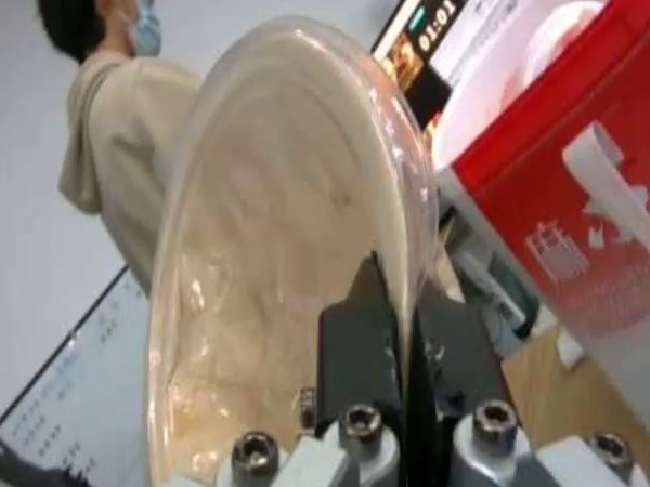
* **depth order the point at (74, 419) vs the tan bowl located at (278, 231) - farther:** point at (74, 419)
* **nearer to lens (the point at (224, 28) / the point at (415, 229)):** point at (415, 229)
* **farther one between the point at (24, 159) and the point at (538, 270):** point at (24, 159)
* **the point at (584, 94) distance from viewpoint (metres):** 0.301
